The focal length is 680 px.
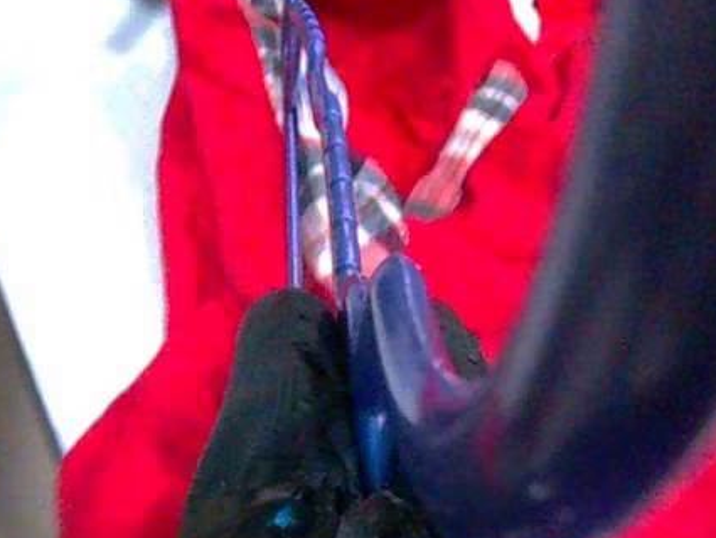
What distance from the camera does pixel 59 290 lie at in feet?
0.652

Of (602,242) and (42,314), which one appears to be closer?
(602,242)

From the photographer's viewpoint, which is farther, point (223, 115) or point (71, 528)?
point (223, 115)

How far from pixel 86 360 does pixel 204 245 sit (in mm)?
48

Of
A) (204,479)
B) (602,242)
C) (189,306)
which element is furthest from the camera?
(189,306)

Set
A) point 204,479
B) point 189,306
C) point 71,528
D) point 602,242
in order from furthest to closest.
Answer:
point 189,306 > point 71,528 > point 204,479 > point 602,242

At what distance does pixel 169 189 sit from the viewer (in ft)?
0.728

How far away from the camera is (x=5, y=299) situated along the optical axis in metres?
0.192

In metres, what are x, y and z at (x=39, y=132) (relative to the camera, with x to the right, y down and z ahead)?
(-0.109, -0.047, 0.227)

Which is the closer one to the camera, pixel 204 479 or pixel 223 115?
pixel 204 479

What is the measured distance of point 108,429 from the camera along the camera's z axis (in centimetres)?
17.5

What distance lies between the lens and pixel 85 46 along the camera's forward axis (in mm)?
255

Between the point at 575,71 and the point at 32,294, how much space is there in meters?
0.220

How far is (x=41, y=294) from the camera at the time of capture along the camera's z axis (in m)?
0.196

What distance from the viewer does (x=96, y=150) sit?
0.232 meters

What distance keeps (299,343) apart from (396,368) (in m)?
0.014

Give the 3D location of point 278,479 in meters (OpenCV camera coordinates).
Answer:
(-0.007, 0.018, 0.058)

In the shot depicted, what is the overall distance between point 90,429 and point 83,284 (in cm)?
4.8

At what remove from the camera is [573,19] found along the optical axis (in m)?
0.336

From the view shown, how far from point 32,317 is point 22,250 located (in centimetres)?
2.4

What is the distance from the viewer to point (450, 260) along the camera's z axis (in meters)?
0.215

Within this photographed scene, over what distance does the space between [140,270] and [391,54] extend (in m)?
0.120

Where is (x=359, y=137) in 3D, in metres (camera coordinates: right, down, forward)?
(0.000, -0.047, 0.247)
